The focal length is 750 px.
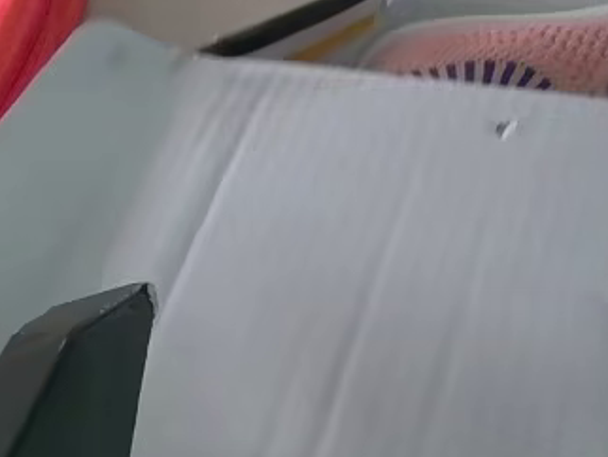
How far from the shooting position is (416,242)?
0.14 m

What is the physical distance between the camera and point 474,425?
0.11 metres

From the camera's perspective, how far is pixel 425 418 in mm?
114

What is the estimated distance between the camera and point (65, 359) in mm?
73

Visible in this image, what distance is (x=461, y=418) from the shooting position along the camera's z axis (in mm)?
111

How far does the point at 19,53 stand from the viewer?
0.32 m

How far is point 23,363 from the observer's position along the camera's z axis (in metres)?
0.07

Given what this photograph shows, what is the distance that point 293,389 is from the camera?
12.3cm
